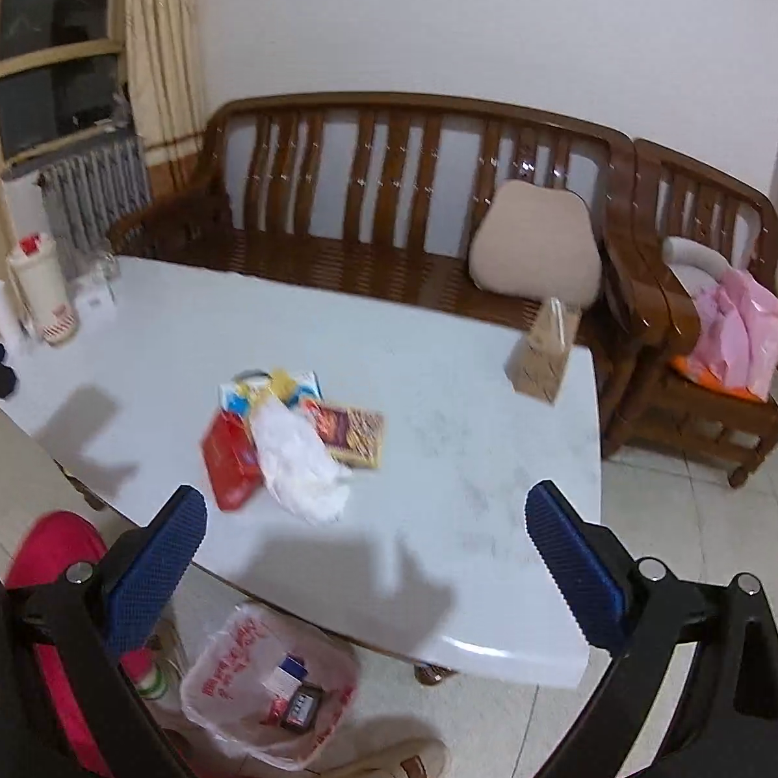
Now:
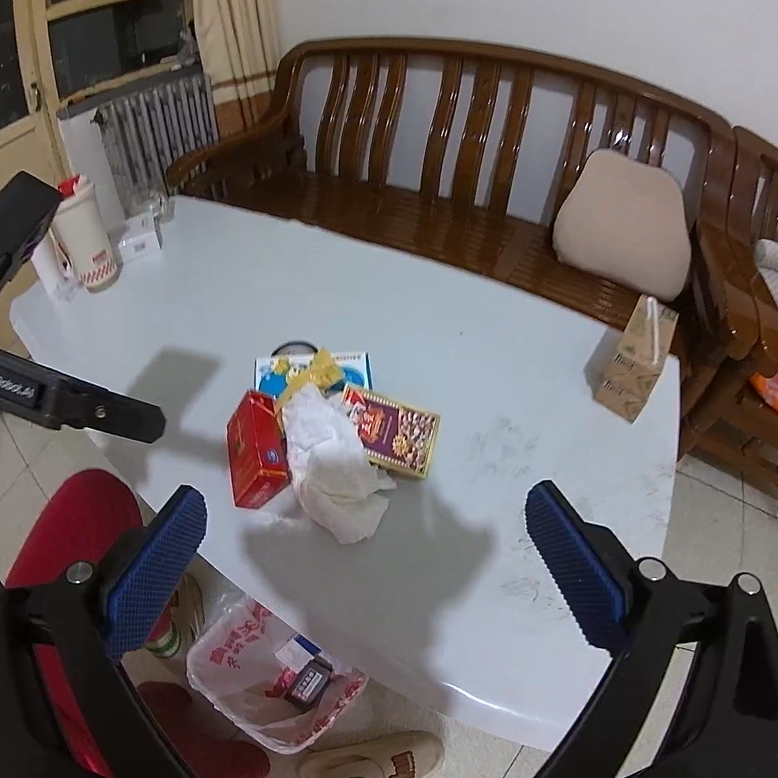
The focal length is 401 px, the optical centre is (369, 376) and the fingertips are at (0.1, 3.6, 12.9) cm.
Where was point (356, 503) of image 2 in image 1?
[322, 490]
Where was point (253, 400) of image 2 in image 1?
[224, 416]
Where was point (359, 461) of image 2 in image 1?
[321, 455]
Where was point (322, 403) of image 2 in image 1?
[284, 412]
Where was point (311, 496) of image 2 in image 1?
[283, 489]
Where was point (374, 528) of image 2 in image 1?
[341, 508]
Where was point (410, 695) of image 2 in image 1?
[403, 650]
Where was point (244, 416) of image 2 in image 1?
[218, 432]
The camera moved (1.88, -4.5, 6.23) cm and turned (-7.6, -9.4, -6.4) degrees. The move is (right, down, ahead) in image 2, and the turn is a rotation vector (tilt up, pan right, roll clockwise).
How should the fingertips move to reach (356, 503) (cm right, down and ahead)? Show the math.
In image 1: (322, 490)
Lens distortion: small
With the camera's turn undone = (322, 490) rotated by (7.6, 9.4, 6.4) degrees = (379, 432)
Shift in y = 432 - 503 = -71 px
Pixels from centre = 432 - 376 = 56 px
Depth = (focal length · move down - pixels from centre · move ahead) / shift = (401 · (-4.5) - 56 · 6.23) / (-71) = (-1804.5 - 348.88) / (-71) = -2153.38 / (-71) = 30.3 cm
Right of the camera ≈ -1.1 cm
Down from the camera ≈ 10.0 cm
From the fingertips = (right, down, depth) - fingertips = (-1.1, 10.0, 30.3) - (0.1, 3.6, 12.9) = (-1.2, 6.4, 17.4) cm
Is that point where the fingertips would close? no
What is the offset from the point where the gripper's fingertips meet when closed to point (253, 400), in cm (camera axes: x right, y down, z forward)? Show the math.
In image 1: (224, 416)
Lens distortion: small
With the camera's turn undone = (224, 416) rotated by (7.6, 9.4, 6.4) degrees = (295, 350)
Shift in y = 350 - 400 = -50 px
Pixels from centre = 350 - 376 = -26 px
Depth = (focal length · move down - pixels from centre · move ahead) / shift = (401 · (-4.5) - (-26) · 6.23) / (-50) = (-1804.5 - (-161.98)) / (-50) = -1642.52 / (-50) = 32.9 cm
Right of the camera ≈ -9.8 cm
Down from the camera ≈ 2.1 cm
From the fingertips = (right, down, depth) - fingertips = (-9.8, 2.1, 32.9) - (0.1, 3.6, 12.9) = (-9.9, -1.5, 20.0) cm
Is that point where the fingertips would close? no
